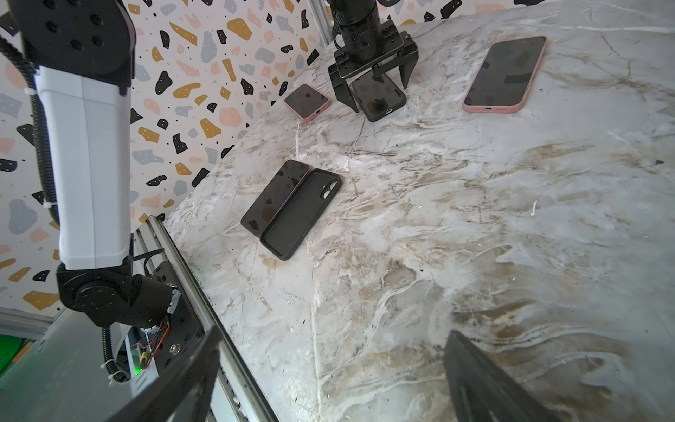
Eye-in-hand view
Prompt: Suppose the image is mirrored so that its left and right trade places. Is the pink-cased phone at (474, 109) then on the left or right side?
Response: left

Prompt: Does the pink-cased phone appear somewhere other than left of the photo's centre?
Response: yes

